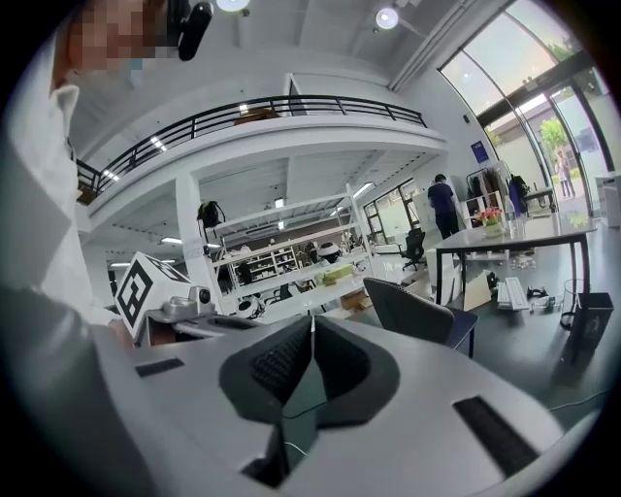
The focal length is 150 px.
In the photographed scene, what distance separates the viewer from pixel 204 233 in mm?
1591

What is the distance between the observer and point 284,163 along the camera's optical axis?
253.5cm

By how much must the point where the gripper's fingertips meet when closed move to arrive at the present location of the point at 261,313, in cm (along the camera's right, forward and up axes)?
(-67.3, 175.5, -91.1)

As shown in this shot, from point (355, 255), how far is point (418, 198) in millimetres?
3451

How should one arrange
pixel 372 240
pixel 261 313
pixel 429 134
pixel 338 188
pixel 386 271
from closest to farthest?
pixel 261 313 → pixel 429 134 → pixel 386 271 → pixel 338 188 → pixel 372 240

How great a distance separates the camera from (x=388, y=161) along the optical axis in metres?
3.55

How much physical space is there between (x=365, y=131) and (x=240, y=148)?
79.16 inches

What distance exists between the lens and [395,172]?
14.641 feet

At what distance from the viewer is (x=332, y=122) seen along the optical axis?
1836 millimetres

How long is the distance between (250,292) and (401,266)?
4117 millimetres

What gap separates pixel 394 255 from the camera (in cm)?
545.0

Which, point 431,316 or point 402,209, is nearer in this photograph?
point 431,316

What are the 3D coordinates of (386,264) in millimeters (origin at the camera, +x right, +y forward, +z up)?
(2619, 4708, -732)

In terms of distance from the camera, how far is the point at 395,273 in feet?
11.99

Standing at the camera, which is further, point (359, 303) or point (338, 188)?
point (338, 188)

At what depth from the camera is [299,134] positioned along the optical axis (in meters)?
1.82

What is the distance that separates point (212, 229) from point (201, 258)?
37.9 centimetres

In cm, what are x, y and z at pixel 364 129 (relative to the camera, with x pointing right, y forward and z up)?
(91.4, 205.4, 194.0)

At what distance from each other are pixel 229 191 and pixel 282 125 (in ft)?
5.98

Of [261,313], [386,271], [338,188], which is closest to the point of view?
[261,313]

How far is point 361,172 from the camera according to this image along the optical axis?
3.60 meters

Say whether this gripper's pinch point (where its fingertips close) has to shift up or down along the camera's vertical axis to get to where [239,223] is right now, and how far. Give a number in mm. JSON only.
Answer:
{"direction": "up", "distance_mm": 311}

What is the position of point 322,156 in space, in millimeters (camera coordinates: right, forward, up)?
(238, 2683, 1731)

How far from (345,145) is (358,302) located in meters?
2.50

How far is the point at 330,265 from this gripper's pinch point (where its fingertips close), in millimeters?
1786

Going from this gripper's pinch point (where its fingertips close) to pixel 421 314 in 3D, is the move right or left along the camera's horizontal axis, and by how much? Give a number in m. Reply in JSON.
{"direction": "right", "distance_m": 0.411}
